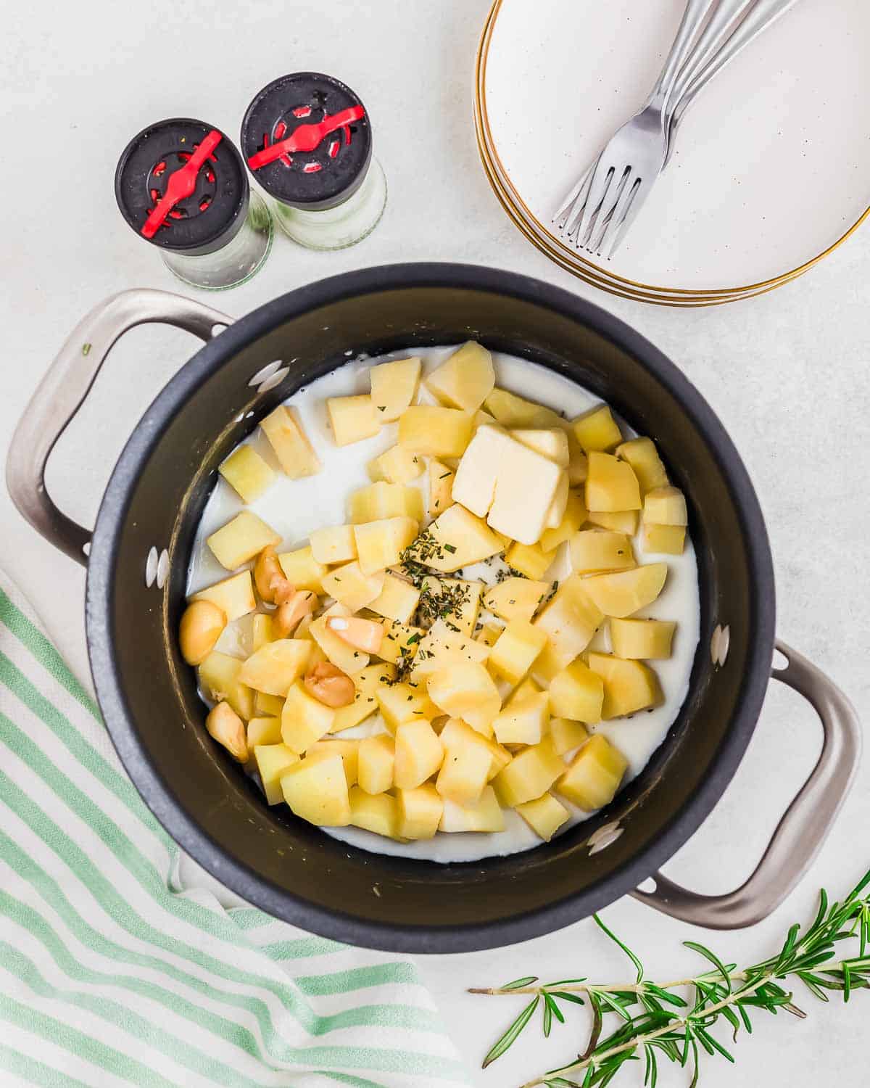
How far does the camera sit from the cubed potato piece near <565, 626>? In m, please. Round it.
around 0.59 m
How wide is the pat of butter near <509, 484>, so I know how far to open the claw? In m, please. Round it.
around 0.04 m
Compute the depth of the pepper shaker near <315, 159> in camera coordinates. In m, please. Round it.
around 0.56 m
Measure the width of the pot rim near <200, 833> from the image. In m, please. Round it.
around 0.24 m
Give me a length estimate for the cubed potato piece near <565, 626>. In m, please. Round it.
around 0.04 m
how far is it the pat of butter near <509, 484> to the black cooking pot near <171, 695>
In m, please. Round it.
around 0.16 m
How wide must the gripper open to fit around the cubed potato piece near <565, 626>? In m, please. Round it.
around 0.02 m
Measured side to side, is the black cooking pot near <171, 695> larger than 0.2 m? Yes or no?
yes
